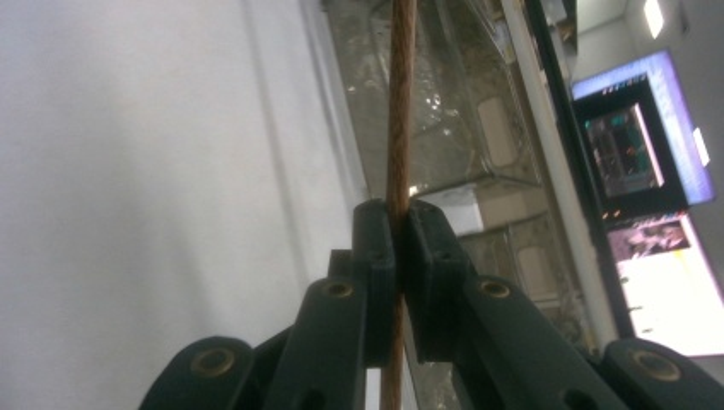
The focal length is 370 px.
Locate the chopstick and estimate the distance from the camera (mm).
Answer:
(400, 103), 90 mm

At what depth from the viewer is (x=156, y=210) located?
118mm

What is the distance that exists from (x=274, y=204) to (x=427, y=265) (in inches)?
4.12

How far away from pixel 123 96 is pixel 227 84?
0.05 m

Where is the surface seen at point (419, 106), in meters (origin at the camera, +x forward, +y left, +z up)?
(0.210, -0.033, 0.056)

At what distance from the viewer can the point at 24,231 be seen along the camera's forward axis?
0.294ft

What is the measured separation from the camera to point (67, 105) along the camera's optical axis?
10.4cm

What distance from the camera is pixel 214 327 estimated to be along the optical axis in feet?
0.41

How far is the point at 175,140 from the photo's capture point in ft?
0.43

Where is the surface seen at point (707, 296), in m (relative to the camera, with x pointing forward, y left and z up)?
(1.479, -1.388, -0.366)

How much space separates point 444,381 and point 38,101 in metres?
0.21

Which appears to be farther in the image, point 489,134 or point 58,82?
point 489,134

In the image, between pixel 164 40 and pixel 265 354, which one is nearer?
pixel 265 354

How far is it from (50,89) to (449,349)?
0.405 ft

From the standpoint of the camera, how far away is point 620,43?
3749 mm

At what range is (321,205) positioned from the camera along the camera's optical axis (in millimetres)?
194

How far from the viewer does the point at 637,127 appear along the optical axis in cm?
151.2

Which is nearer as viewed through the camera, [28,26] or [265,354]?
[265,354]
